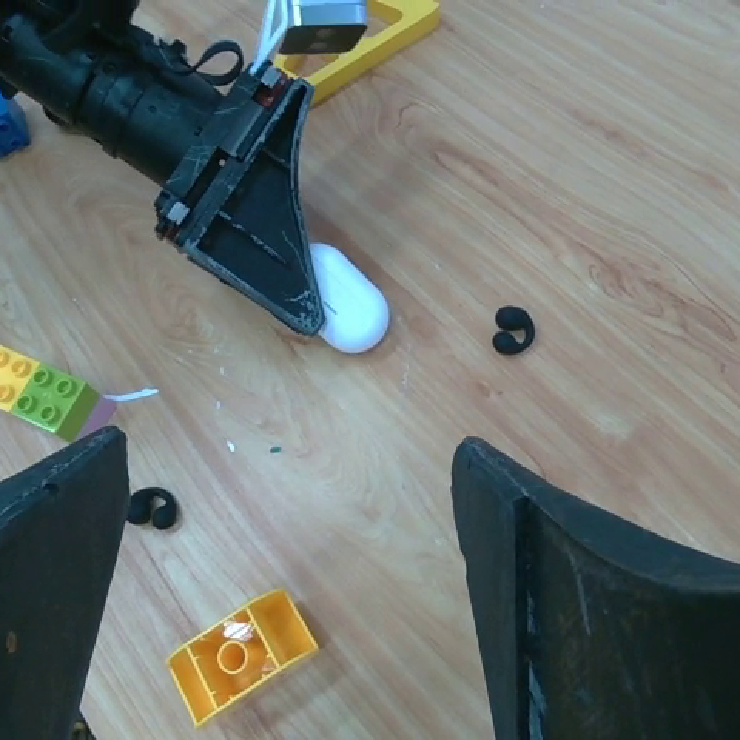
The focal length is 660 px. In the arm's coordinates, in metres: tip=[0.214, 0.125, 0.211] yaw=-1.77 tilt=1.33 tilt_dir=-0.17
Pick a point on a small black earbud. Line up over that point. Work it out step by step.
Small black earbud: pixel (511, 316)
Where the gripper would land: (354, 576)
Error right in the image ≈ 0.091 m
Error up in the image ≈ 0.133 m
Image right, in the arm's axes = (cos(yaw), sin(yaw)) = (cos(-1.77), sin(-1.77)) = (-0.198, -0.980)
Image up, in the arm's axes = (-sin(yaw), cos(yaw)) = (0.980, -0.198)
Move = error right * image right + error up * image up = 0.091 * (-0.198, -0.980) + 0.133 * (0.980, -0.198) = (0.112, -0.116) m
New position = tip + move = (0.214, 0.125) + (0.112, -0.116) = (0.326, 0.009) m
Length of the move = sqrt(0.112^2 + (-0.116)^2) = 0.161 m
Lined up before moving (within 0.02 m)? 0.161 >= 0.02, so no
